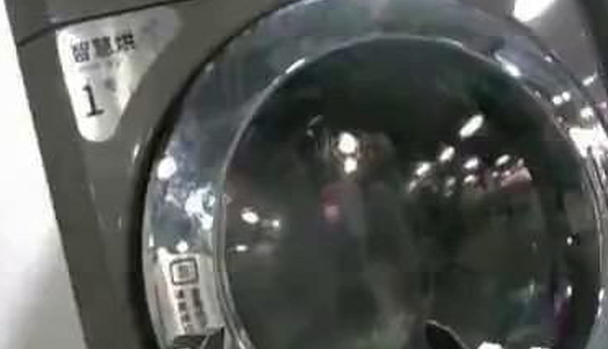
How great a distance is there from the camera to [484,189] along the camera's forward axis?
2.047ft

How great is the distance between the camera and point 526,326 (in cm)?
58.8

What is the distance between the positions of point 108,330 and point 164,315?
0.064 metres

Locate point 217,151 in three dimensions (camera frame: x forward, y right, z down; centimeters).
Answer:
(52.6, -8.4, -2.1)

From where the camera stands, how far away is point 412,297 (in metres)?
0.590

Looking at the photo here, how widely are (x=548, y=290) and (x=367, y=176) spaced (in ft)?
0.785

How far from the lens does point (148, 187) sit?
1.701 feet

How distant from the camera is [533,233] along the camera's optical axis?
61.2 cm

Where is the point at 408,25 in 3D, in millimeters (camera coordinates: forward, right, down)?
(591, 113, -159)

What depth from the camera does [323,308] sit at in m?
0.569

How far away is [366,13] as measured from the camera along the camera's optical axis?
0.583 meters

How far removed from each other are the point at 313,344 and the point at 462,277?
187mm

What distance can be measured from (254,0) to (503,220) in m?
0.369

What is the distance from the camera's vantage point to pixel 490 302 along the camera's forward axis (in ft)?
1.973

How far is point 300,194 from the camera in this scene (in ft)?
1.927

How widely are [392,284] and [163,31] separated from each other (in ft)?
1.177

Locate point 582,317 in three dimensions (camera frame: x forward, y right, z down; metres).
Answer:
(0.568, 0.300, 0.153)

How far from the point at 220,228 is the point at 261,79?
15.3 cm
